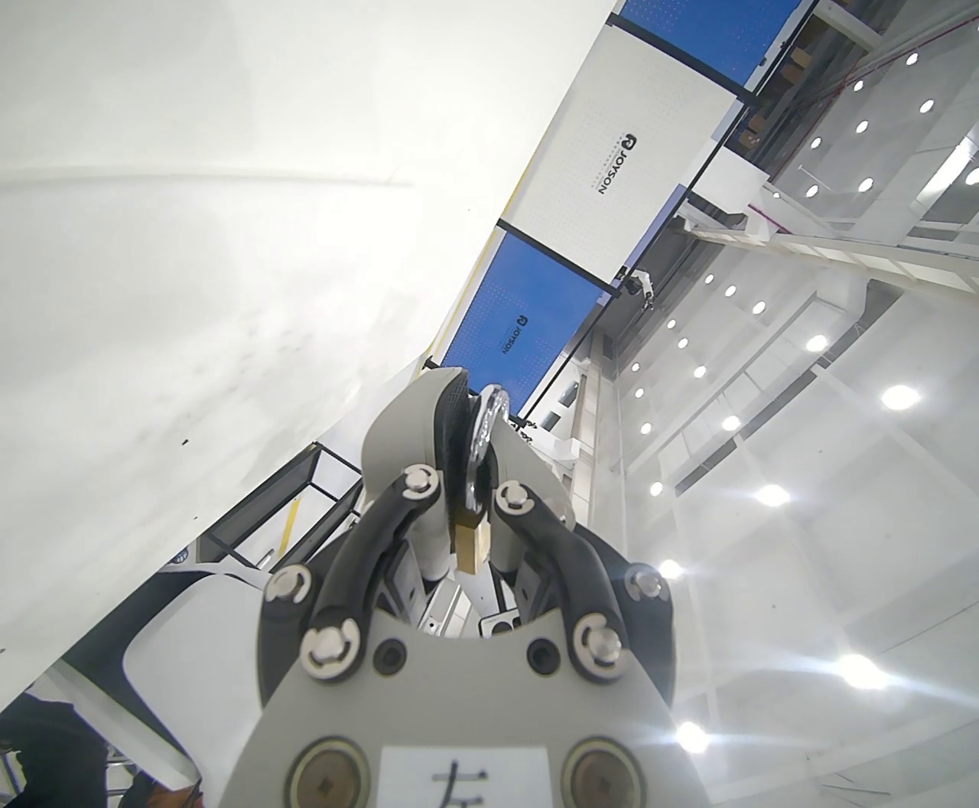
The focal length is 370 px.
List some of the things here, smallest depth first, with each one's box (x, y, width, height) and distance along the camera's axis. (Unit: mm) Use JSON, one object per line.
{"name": "white partition panel", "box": [0, 0, 613, 708], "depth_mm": 150}
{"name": "white chair", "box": [123, 575, 139, 231], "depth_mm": 384}
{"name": "blue partition panel", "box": [620, 0, 180, 86], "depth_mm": 1875}
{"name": "black metal frame", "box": [607, 12, 152, 94], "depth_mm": 1987}
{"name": "black metal frame", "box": [197, 441, 166, 131], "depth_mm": 2144}
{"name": "white partition panel", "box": [505, 26, 229, 255], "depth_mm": 2297}
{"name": "blue partition panel", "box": [441, 233, 159, 180], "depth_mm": 3118}
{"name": "white partition panel", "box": [693, 148, 75, 65], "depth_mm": 5084}

